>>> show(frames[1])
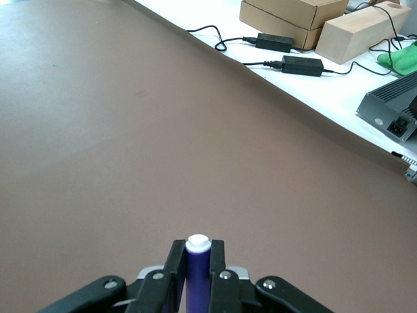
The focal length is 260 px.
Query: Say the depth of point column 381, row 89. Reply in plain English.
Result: About 55.7 centimetres.
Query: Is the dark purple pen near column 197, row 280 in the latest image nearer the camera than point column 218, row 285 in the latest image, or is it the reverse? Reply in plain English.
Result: That would be point column 218, row 285 in the latest image.
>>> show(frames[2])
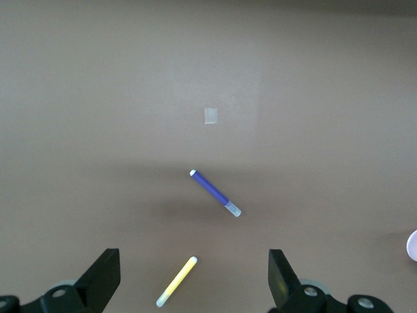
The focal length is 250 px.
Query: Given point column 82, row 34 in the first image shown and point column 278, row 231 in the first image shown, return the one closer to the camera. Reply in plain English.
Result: Going with point column 278, row 231 in the first image shown.
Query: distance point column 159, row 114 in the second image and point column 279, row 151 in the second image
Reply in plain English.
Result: About 25.1 centimetres apart.
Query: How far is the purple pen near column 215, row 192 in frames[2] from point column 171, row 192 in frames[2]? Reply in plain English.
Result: Roughly 8.8 centimetres in a straight line.
